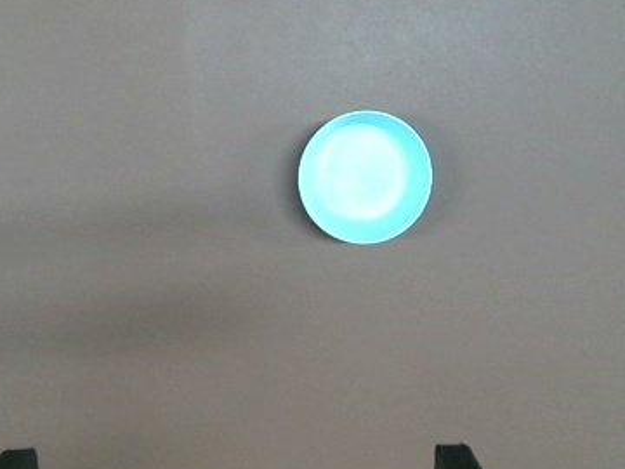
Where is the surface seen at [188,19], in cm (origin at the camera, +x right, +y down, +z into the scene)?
(-11.5, -19.8, 60.9)

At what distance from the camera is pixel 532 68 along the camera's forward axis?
633mm

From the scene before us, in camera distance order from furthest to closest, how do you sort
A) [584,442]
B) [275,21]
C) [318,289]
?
[584,442], [318,289], [275,21]

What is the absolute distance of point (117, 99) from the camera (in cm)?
62.0

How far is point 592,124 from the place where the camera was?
0.646 metres

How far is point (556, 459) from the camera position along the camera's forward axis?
2.343ft

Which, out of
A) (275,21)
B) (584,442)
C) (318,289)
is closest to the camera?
(275,21)

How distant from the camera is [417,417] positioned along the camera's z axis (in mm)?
697

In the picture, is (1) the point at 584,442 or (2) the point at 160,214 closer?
(2) the point at 160,214

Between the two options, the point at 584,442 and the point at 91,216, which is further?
the point at 584,442

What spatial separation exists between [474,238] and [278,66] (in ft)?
0.825

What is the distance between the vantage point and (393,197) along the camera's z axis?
0.629 m

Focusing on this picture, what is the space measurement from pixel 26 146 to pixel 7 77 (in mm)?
67

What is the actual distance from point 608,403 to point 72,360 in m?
0.548

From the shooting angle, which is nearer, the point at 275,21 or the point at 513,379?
the point at 275,21

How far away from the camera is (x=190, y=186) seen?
64.0cm

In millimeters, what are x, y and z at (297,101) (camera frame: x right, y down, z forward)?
(-14, -125, 629)

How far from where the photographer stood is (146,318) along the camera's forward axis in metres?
0.664

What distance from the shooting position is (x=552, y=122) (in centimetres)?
64.4

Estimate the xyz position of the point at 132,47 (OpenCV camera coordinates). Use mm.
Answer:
(-167, -174, 612)

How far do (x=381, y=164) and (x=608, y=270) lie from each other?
255 millimetres

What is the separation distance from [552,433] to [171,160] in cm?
47.7

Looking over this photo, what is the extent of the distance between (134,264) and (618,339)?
1.607 ft
